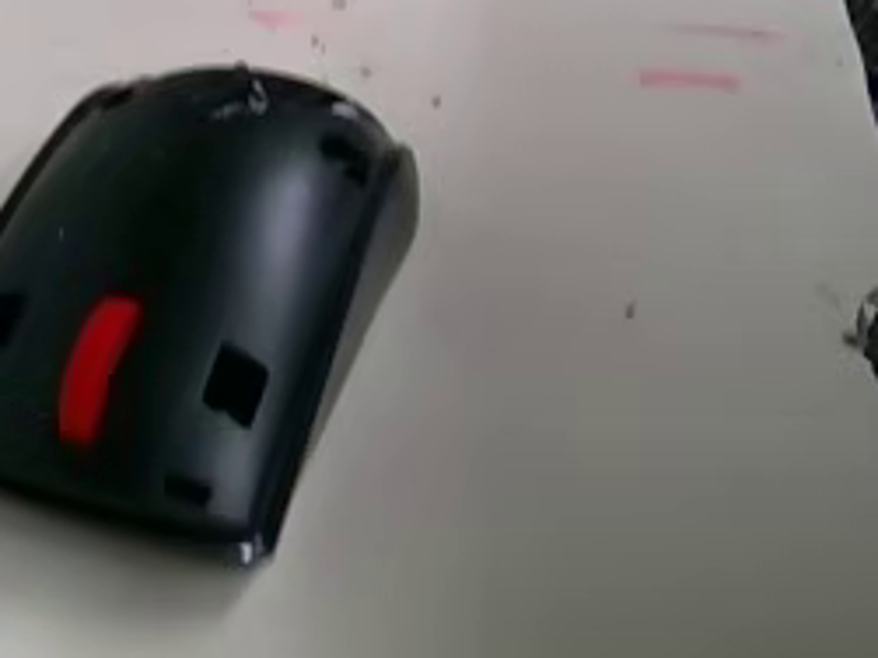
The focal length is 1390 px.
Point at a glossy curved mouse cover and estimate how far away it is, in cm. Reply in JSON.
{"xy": [173, 292], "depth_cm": 20.0}
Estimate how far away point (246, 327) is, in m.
0.199
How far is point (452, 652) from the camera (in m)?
0.181
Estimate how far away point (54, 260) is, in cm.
20.8
